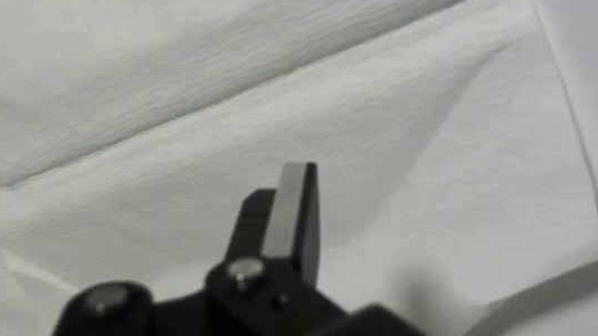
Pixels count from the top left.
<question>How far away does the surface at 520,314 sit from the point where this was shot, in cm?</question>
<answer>Roughly 20 centimetres</answer>
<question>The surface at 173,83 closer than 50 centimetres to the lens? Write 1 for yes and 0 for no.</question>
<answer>1</answer>
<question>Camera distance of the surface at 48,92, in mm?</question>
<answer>Roughly 247 millimetres</answer>
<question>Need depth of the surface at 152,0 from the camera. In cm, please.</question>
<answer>Roughly 22 centimetres</answer>
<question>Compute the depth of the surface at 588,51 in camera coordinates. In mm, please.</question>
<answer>Roughly 168 millimetres</answer>
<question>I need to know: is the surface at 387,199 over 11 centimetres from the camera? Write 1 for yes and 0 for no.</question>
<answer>1</answer>
